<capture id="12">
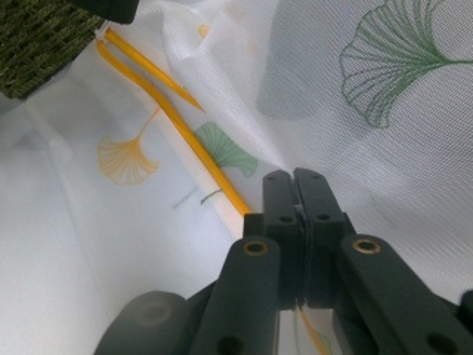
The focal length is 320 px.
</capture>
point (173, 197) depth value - 7.4 inches
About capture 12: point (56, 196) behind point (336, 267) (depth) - 5.6 inches
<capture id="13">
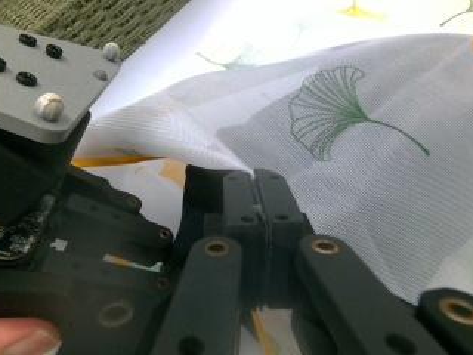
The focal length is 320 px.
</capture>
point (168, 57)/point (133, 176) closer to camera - point (133, 176)
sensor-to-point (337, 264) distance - 3.3 inches
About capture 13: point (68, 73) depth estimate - 2.8 inches
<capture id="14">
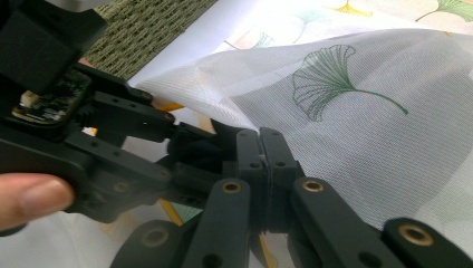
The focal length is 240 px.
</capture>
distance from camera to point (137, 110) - 5.9 inches
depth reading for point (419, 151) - 7.1 inches
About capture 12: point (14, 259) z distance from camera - 8.1 inches
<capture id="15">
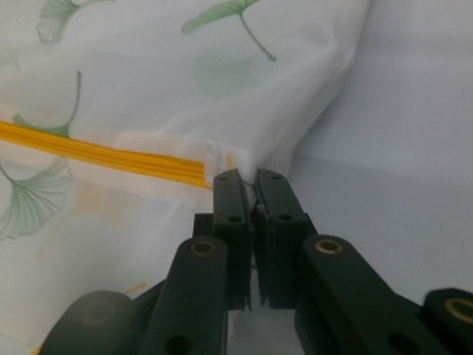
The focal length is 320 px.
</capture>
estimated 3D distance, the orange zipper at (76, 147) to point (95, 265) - 2.6 inches
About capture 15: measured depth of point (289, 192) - 3.5 inches
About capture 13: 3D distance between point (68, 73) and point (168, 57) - 10.2 inches
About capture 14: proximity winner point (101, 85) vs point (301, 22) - point (101, 85)
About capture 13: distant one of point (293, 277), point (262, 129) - point (262, 129)
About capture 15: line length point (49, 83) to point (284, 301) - 7.4 inches
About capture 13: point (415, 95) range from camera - 9.0 inches
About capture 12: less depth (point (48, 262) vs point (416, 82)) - point (416, 82)
